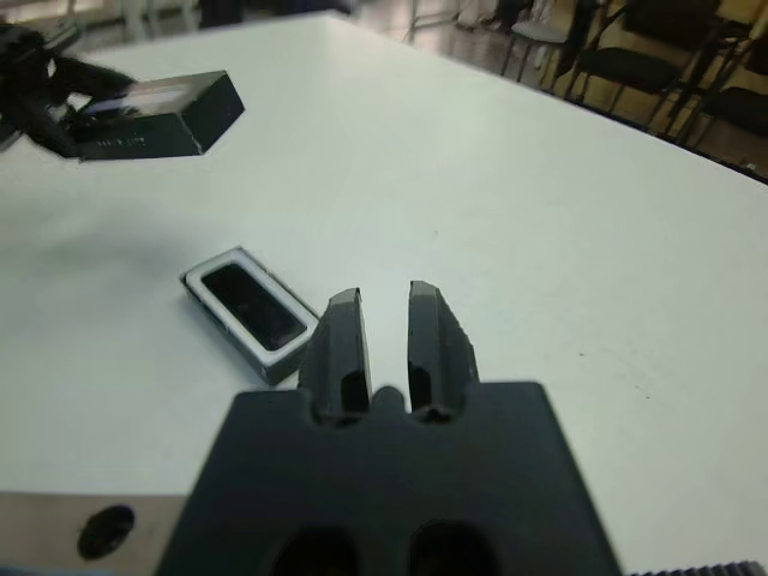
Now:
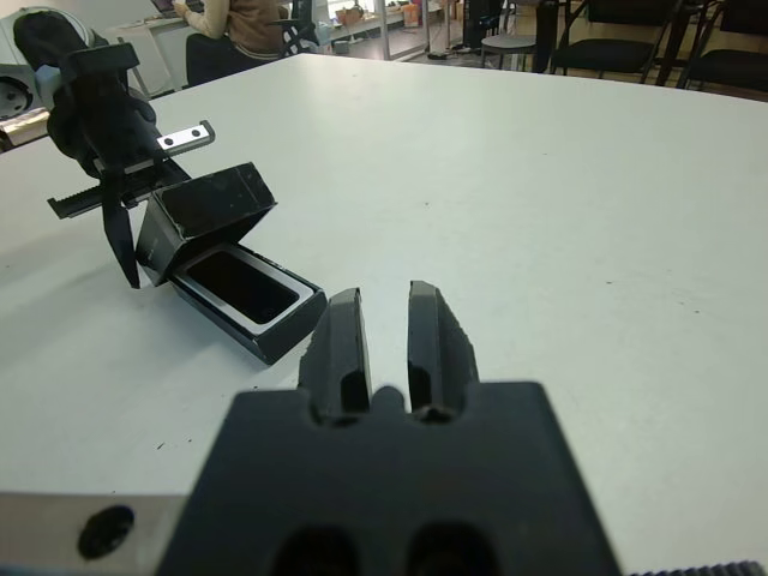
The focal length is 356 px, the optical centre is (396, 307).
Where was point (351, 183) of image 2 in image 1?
[364, 195]
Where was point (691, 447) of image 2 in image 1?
[617, 525]
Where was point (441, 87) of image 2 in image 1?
[465, 94]
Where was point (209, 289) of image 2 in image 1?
[220, 301]
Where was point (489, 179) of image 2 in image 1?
[496, 220]
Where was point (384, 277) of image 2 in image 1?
[385, 312]
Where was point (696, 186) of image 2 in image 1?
[679, 268]
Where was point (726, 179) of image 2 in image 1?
[707, 265]
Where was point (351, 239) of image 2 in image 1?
[358, 262]
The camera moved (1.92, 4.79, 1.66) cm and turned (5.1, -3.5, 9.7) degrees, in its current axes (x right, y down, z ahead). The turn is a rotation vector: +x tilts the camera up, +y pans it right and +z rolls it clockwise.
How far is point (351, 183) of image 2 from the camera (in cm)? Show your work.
Match in image 1: (364, 195)
Lens distortion: small
Without the rotation = (364, 195) rotated by (-5.1, 3.5, -9.7) degrees = (371, 234)
Disparity in y = 234 − 183 = 51 px
Pixels from centre = 234 − 307 = -73 px
Depth = (focal length × move down − pixels from centre × move ahead) ÷ disparity = (356 × 4.79 − (-73) × 1.66) ÷ 51 = (1705.24 − (-121.18)) ÷ 51 = 1826.42 ÷ 51 = 35.8 cm
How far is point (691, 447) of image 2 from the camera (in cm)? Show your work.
Match in image 1: (617, 525)
Lens distortion: small
Without the rotation = (617, 525) rotated by (-5.1, 3.5, -9.7) degrees = (703, 535)
Disparity in y = 535 − 447 = 88 px
Pixels from centre = 535 − 307 = 228 px
Depth = (focal length × move down − pixels from centre × move ahead) ÷ disparity = (356 × 4.79 − 228 × 1.66) ÷ 88 = (1705.24 − 378.48) ÷ 88 = 1326.76 ÷ 88 = 15.1 cm
